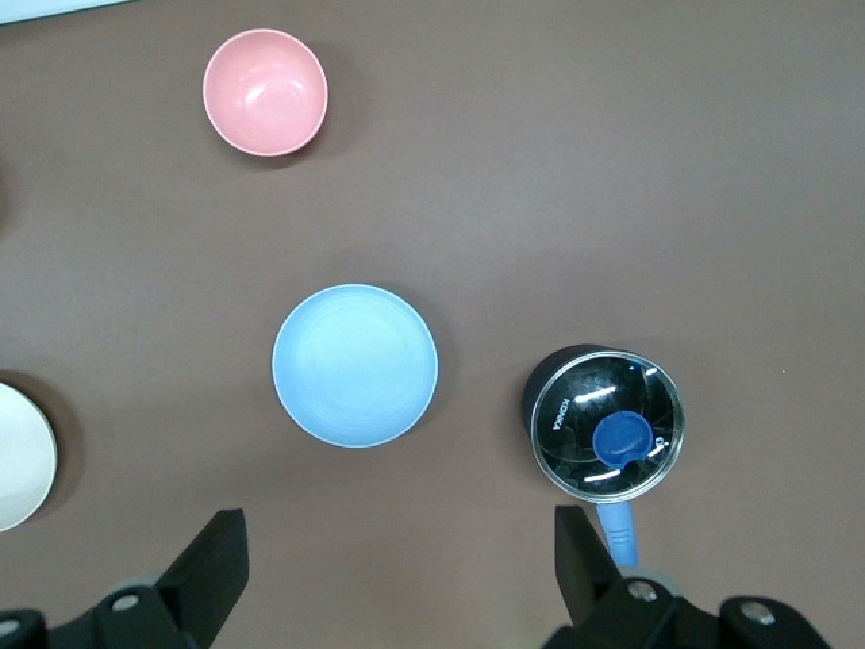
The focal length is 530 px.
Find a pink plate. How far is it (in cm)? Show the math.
Pixel: (265, 84)
Endpoints: (220, 47), (312, 139)
Size in the image = √((312 - 220)² + (139 - 47)²) = 130 px
True size ≈ 14.0 cm
Depth = focal length × true size / size in the image = 530 × 14.0 / 130 = 57.1 cm
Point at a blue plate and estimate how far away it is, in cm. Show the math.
Pixel: (356, 361)
Endpoints: (272, 365), (437, 365)
Size in the image = 437 - 272 = 165 px
True size ≈ 20.1 cm
Depth = focal length × true size / size in the image = 530 × 20.1 / 165 = 64.6 cm
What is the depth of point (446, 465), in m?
0.670
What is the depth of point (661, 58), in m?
0.623
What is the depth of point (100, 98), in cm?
62.2
